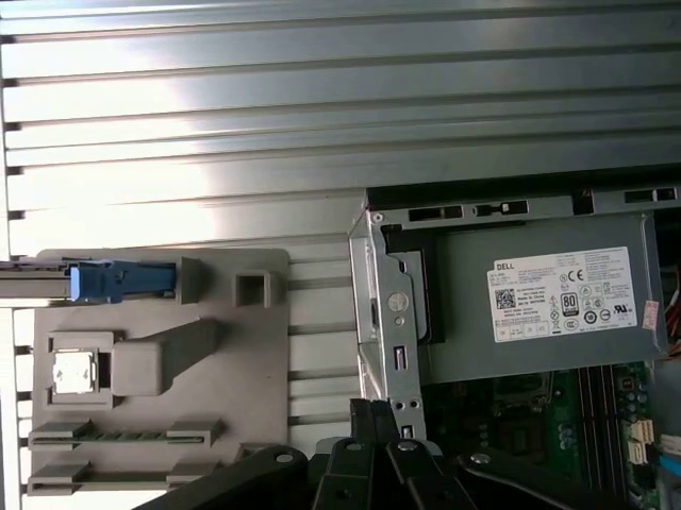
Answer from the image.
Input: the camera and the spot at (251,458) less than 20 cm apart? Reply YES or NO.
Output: YES
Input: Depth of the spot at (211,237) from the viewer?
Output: 37.3 cm
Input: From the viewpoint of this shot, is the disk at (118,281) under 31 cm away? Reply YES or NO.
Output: YES
